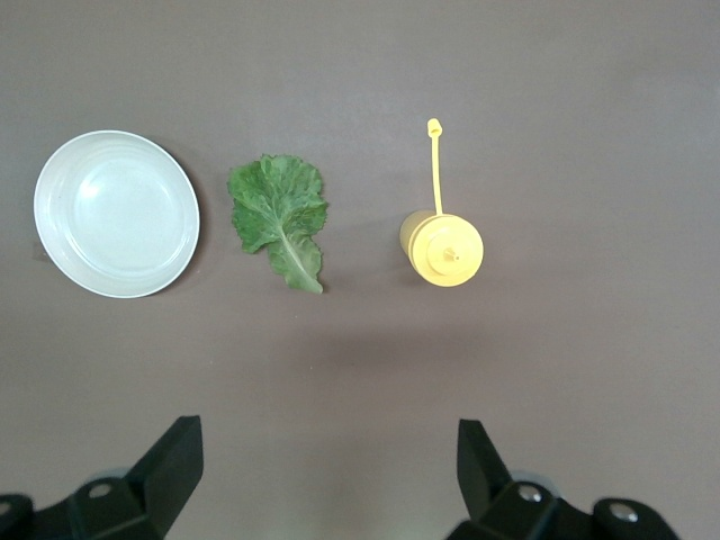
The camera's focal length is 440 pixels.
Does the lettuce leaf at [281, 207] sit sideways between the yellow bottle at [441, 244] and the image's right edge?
no

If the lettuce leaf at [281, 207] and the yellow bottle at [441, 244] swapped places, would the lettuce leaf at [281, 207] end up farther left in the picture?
no

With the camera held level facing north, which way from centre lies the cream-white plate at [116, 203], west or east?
west

